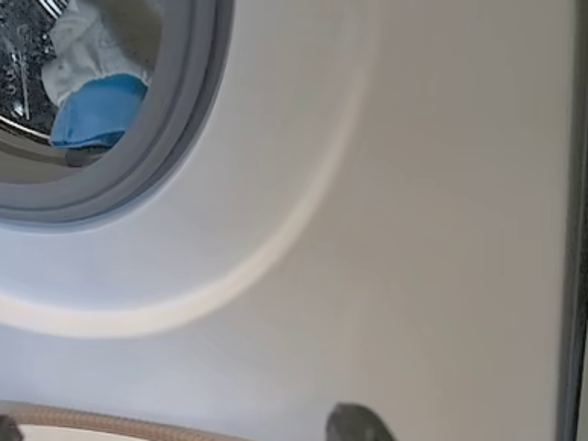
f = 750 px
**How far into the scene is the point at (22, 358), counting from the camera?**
52.0 centimeters

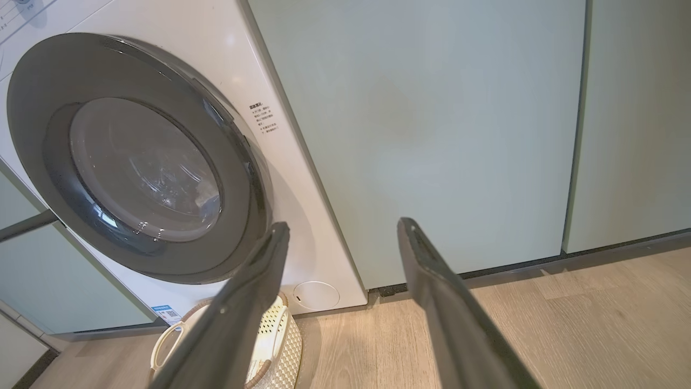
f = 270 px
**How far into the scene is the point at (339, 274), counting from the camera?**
57.4 centimeters

